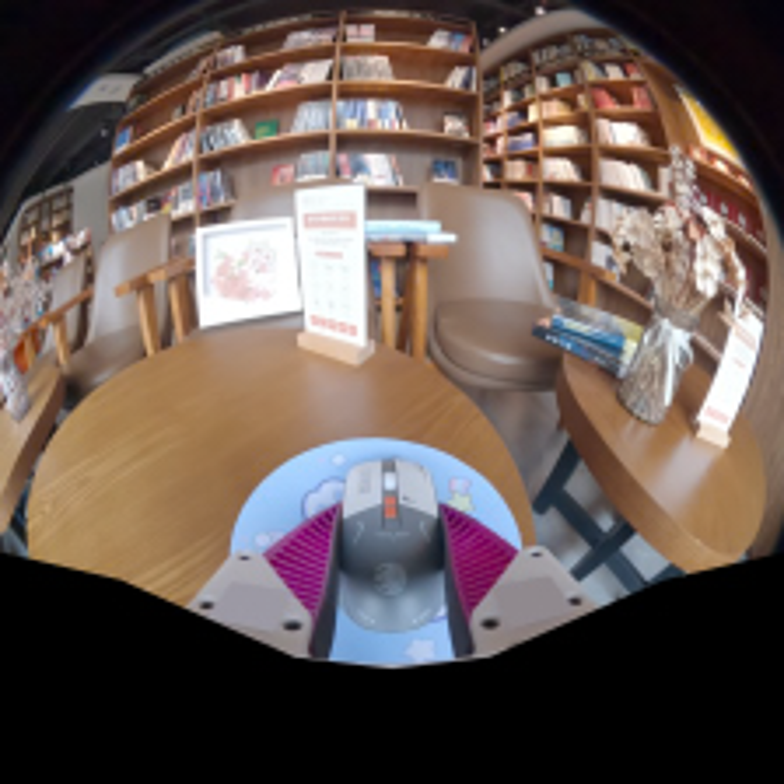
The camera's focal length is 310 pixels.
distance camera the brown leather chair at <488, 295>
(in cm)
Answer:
Maybe 96.3 centimeters.
